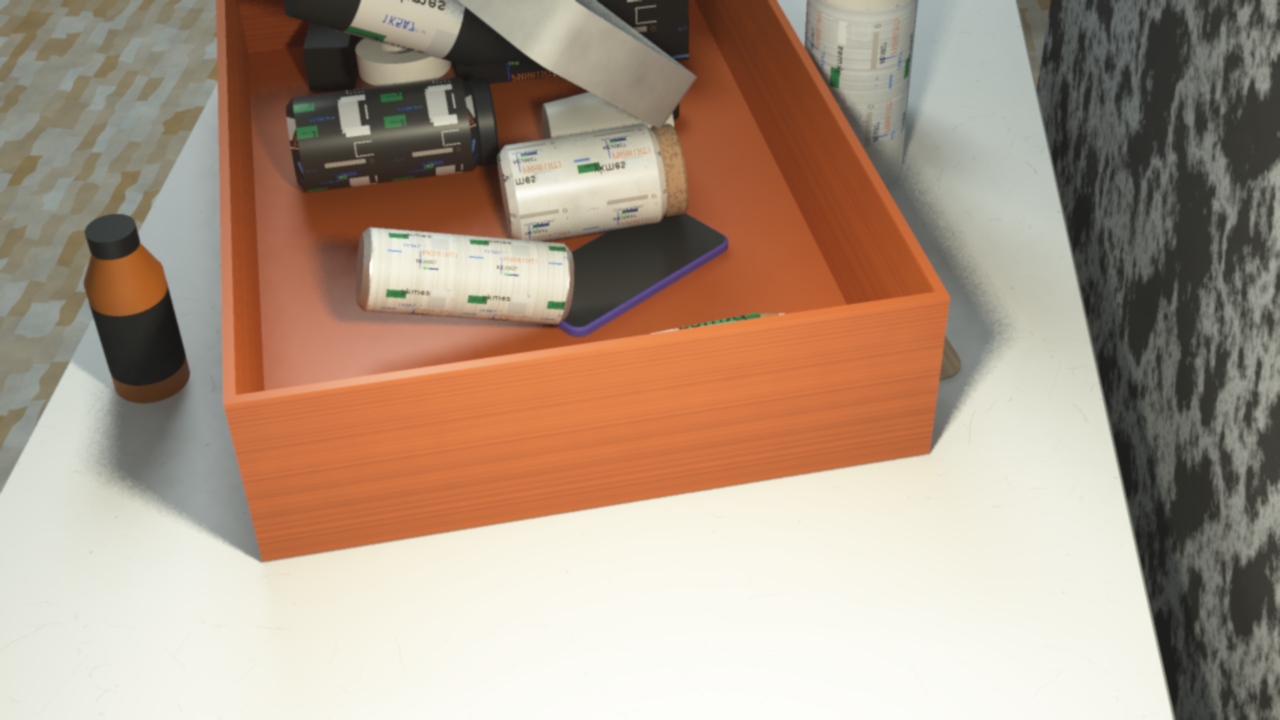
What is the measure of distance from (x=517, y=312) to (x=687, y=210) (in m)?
0.199

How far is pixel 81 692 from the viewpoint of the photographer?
0.859m

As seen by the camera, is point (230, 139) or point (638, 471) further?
point (230, 139)

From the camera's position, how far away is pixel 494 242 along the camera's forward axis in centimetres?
103.4

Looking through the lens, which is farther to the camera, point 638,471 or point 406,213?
point 406,213

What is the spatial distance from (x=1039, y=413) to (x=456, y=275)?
0.374m

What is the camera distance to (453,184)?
1212 mm

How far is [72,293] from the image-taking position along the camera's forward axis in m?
2.421

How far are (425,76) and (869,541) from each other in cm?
51.5

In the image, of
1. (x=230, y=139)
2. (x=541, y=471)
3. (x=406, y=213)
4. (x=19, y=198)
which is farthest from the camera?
(x=19, y=198)

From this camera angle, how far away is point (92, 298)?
0.988 m

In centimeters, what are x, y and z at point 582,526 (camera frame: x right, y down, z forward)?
(-3.4, 9.7, 94.5)

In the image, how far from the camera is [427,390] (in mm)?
871

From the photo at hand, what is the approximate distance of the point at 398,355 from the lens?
3.479ft

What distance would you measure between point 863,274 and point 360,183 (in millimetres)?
387

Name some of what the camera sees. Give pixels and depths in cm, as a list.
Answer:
- bottle (133, 313): 99.1 cm

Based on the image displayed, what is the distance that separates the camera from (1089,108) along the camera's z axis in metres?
1.349

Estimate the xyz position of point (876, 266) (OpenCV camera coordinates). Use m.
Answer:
(0.148, -0.058, 1.013)
